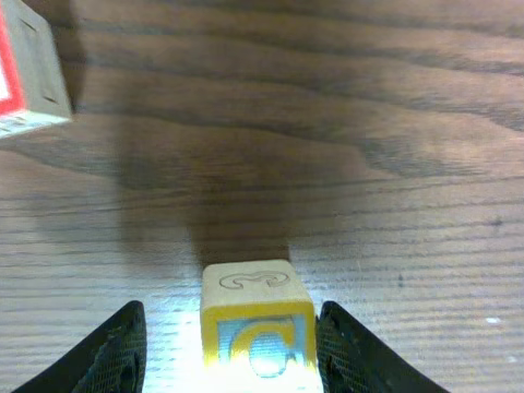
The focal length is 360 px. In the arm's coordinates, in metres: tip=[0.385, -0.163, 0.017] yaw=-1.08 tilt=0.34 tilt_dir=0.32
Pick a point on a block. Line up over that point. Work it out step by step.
Block: at (259, 312)
Going straight down, the gripper lands at: (225, 322)
Gap right in the picture ≈ 0.008 m
Gap up in the picture ≈ 0.005 m
Picture right, in the arm's axes = (cos(yaw), sin(yaw)) = (cos(-1.08), sin(-1.08)) = (0.471, -0.882)
Picture up, in the arm's axes = (-sin(yaw), cos(yaw)) = (0.882, 0.471)
Move = gap right * picture right + gap up * picture up = 0.008 * (0.471, -0.882) + 0.005 * (0.882, 0.471) = (0.008, -0.005) m
Target = tip + move = (0.385, -0.163) + (0.008, -0.005) = (0.393, -0.168) m
Length of the move = sqrt(0.008^2 + (-0.005)^2) = 0.009 m
Already lined up (within 0.02 m)? 0.009 < 0.02, so yes
